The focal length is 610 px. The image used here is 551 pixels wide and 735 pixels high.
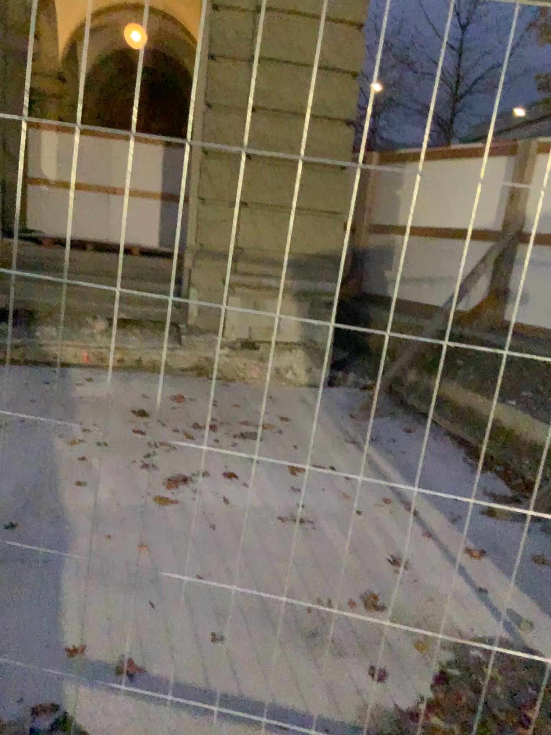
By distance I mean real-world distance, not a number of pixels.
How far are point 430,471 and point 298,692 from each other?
9.95 feet

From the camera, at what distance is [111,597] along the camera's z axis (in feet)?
8.48

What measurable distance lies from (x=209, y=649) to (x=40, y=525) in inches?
50.1

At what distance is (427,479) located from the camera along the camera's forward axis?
4.82 m

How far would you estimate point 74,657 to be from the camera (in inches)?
86.3

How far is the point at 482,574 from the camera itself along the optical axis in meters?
3.19

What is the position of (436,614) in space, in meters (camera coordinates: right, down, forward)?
(0.74, 1.16, 2.76)

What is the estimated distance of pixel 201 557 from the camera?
2.96 m

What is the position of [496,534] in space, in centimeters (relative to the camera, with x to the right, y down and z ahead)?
(136, 107, 373)

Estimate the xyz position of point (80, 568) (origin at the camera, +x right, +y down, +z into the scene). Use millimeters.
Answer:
(-885, 953, 2770)

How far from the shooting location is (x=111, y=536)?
10.1ft

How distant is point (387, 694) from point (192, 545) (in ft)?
4.00

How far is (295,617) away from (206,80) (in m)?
2.22

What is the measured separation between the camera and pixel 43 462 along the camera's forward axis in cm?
395

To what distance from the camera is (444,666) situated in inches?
94.9

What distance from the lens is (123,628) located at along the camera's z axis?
2.39 m
